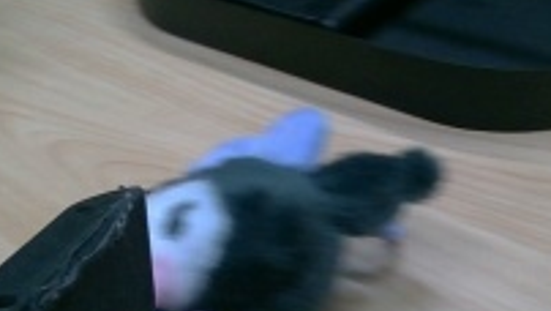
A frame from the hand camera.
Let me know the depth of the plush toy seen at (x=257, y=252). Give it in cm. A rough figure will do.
approx. 14 centimeters
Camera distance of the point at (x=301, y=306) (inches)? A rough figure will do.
approx. 6 inches
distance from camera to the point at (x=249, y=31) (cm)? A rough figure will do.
approx. 29 centimeters
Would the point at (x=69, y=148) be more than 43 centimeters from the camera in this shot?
no
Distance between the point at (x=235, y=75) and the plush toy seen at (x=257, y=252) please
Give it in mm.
approx. 168 millimeters
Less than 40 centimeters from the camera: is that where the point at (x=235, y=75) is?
yes
